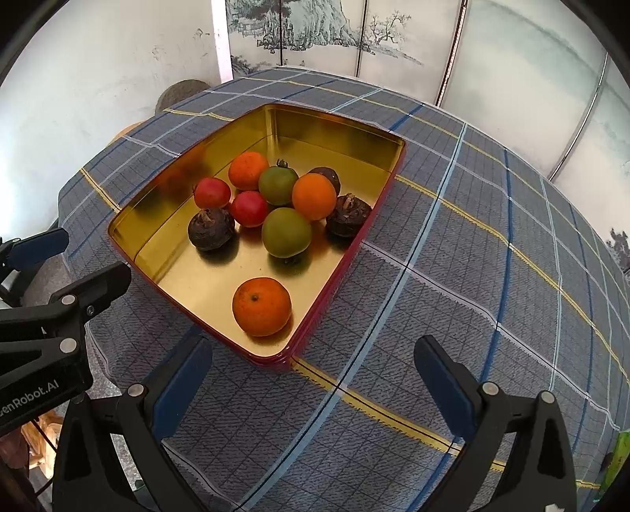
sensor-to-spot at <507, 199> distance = 25.3 centimetres.
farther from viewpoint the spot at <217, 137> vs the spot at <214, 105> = The spot at <214, 105>.
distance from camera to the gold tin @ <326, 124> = 23.9 centimetres.
